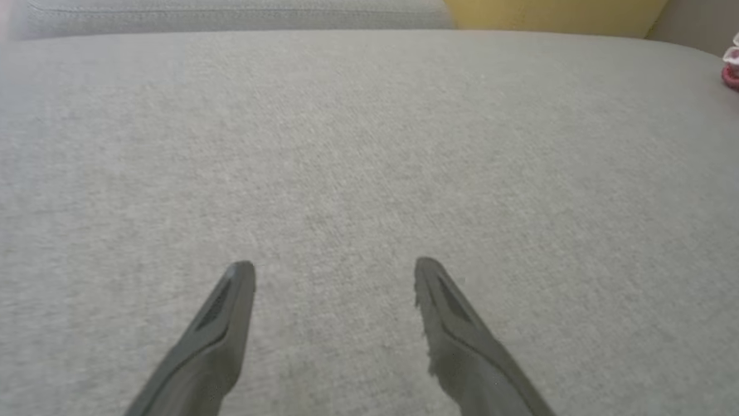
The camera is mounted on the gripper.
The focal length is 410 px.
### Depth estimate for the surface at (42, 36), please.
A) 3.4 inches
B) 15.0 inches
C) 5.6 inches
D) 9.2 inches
B

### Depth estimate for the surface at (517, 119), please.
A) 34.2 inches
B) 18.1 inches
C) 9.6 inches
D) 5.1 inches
C

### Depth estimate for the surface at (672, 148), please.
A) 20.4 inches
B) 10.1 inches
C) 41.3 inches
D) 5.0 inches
B

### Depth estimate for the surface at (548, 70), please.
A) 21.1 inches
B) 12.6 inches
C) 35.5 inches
B

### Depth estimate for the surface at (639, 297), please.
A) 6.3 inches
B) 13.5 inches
A

